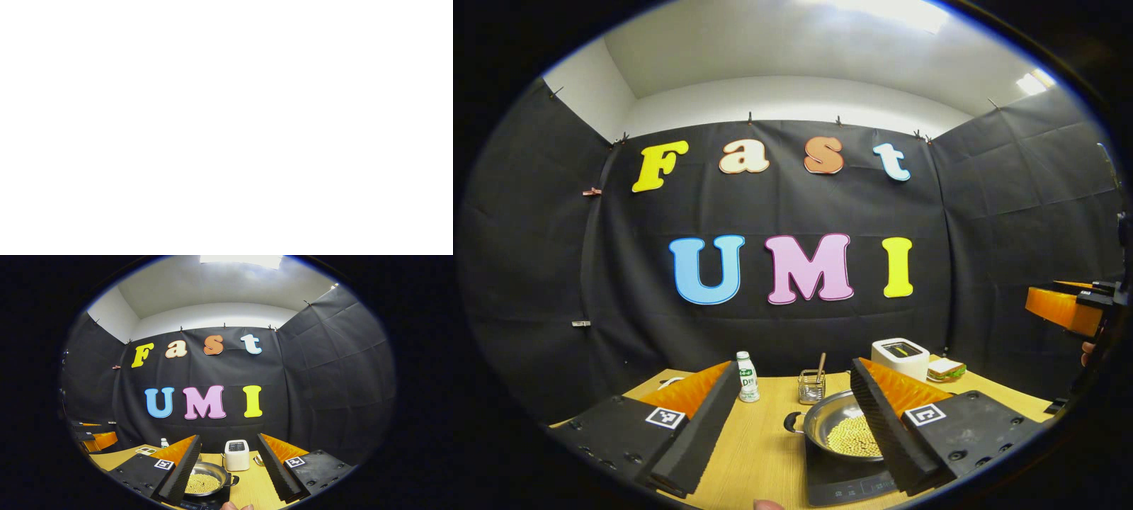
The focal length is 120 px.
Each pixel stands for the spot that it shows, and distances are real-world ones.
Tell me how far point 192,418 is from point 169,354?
76.0 centimetres

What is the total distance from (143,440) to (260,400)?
4.137ft

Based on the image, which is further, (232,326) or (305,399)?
(232,326)

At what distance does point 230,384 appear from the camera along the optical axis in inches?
39.40

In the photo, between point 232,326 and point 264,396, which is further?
point 232,326

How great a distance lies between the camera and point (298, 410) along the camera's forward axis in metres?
0.863

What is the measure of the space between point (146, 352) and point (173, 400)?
0.750m

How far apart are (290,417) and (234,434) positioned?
0.557 meters

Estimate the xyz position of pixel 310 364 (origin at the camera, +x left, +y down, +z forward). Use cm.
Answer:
(-70.2, -20.7, 75.4)

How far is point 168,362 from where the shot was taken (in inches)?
39.95

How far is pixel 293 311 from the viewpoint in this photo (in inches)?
62.28

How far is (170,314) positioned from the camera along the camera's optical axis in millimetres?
1351

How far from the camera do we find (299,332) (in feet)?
2.710

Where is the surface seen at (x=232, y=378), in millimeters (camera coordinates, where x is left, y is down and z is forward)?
(-46, -68, 1011)

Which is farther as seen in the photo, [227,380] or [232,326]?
[232,326]

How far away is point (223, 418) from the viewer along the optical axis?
93.6 centimetres

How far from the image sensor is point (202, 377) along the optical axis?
3.308 ft

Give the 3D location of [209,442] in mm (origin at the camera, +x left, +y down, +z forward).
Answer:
(152, 571, 881)

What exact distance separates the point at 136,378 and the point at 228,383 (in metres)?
0.983

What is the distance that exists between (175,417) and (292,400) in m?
1.089

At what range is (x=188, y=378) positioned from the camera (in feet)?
3.295
